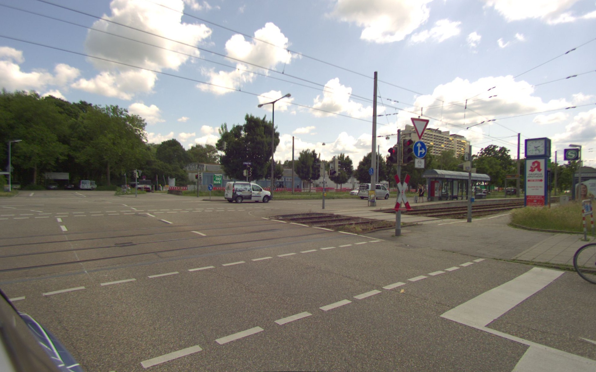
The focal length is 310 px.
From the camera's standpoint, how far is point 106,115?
62.0 metres

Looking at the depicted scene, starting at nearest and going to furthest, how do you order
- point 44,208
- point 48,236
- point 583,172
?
point 48,236 < point 44,208 < point 583,172

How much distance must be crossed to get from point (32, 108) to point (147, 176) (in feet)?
72.2

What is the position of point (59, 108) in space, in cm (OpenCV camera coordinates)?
(-4480, -1420, 5932)

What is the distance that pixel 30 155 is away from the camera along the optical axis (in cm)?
5774

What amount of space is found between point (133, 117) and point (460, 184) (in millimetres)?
62582

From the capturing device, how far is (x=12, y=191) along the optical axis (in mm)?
25904

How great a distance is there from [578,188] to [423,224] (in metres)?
17.7

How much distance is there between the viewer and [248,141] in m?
46.2

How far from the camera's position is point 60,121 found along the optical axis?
191ft

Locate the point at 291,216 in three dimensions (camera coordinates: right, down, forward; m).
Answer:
(-0.07, 1.61, 16.28)

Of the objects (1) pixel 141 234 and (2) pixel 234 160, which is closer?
(1) pixel 141 234

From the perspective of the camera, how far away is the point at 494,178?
4981cm

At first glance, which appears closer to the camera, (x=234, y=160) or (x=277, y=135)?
(x=234, y=160)

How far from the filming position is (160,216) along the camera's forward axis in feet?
46.5

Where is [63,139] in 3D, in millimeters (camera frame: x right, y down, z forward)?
(-47516, -9042, 63967)

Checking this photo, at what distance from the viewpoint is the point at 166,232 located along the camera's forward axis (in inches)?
394

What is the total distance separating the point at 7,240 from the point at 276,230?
24.4 ft

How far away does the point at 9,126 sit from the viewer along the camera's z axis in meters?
57.4

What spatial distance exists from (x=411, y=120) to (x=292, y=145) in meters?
43.4

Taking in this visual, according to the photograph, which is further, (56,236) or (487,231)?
(487,231)

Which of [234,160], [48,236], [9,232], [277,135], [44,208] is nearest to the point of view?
[48,236]

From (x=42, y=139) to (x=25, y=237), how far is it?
2381 inches
